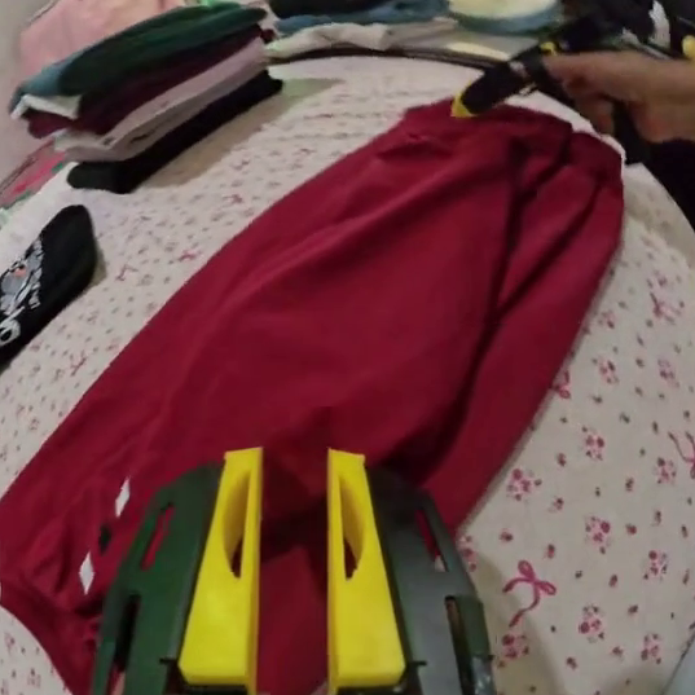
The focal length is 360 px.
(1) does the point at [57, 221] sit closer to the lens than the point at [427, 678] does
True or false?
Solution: False.
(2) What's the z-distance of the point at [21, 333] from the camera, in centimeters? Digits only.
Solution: 30.3
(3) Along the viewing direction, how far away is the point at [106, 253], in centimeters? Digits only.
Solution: 36.4
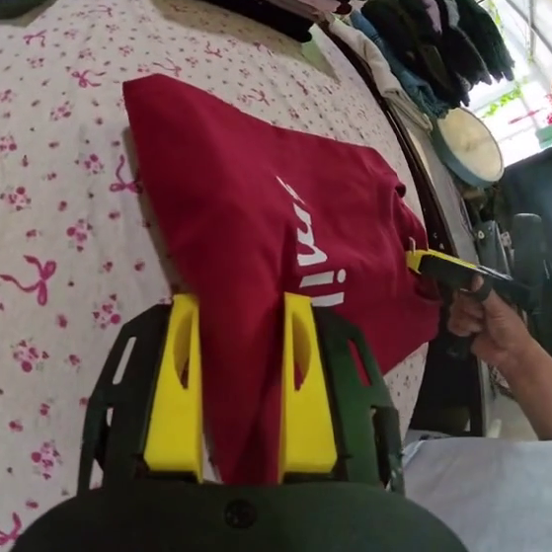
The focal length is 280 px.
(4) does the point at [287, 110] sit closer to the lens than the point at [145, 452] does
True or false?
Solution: False.
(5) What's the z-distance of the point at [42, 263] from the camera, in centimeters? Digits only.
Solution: 11.2
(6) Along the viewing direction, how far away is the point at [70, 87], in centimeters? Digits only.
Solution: 13.9
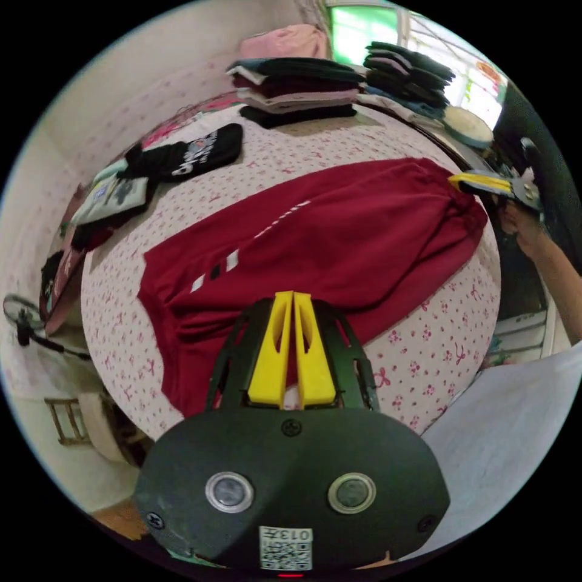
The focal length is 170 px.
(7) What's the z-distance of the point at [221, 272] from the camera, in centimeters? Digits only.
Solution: 19.7
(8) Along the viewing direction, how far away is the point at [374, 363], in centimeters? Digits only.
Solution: 16.9
